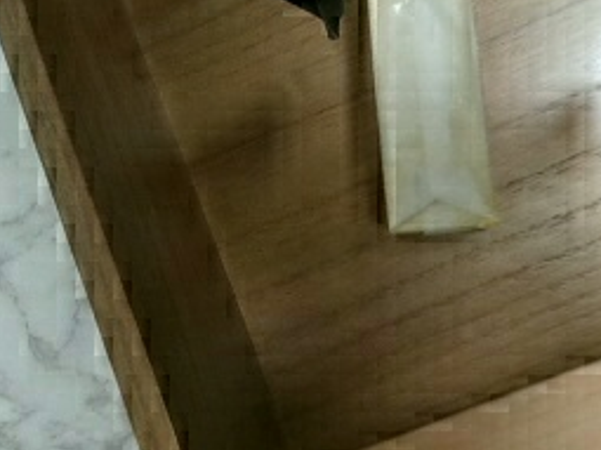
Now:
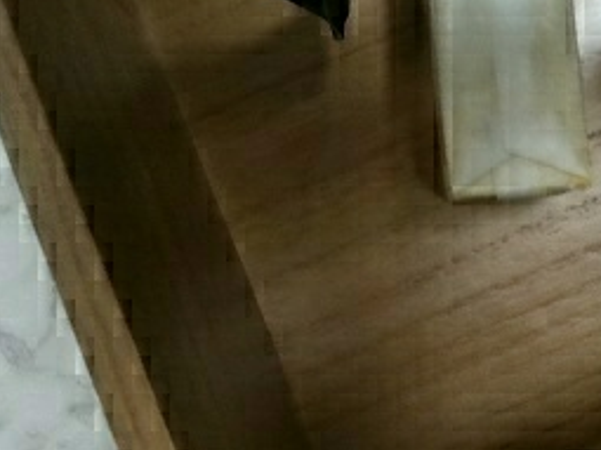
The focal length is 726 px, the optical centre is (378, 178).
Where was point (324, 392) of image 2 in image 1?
[292, 387]
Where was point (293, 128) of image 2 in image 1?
[273, 173]
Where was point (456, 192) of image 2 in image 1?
[392, 228]
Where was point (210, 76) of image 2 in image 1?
[208, 130]
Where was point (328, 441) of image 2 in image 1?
[295, 428]
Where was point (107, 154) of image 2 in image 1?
[123, 198]
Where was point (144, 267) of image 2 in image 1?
[149, 282]
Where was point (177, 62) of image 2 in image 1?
[182, 118]
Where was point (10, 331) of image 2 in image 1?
[39, 334]
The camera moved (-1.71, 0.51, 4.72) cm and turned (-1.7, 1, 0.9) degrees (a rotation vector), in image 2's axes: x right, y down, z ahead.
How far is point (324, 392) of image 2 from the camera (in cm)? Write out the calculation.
Same point in image 1: (292, 387)
Lens distortion: small
Without the rotation = (292, 387) rotated by (1.7, -1, -0.9) degrees = (283, 366)
Parallax in x = 283 - 324 = -41 px
Pixels from centre = 283 - 378 = -95 px
Depth = (focal length · move right - pixels from centre · move ahead) / parallax = (726 · (-1.71) - (-95) · 4.72) / (-41) = (-1241.46 - (-448.4)) / (-41) = -793.06 / (-41) = 19.3 cm
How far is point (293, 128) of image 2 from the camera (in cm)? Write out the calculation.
Same point in image 1: (273, 173)
Lens distortion: small
Without the rotation = (273, 173) rotated by (1.7, -1, -0.9) degrees = (260, 153)
Parallax in x = 260 - 293 = -33 px
Pixels from centre = 260 - 378 = -118 px
Depth = (focal length · move right - pixels from centre · move ahead) / parallax = (726 · (-1.71) - (-118) · 4.72) / (-33) = (-1241.46 - (-556.96)) / (-33) = -684.5 / (-33) = 20.7 cm
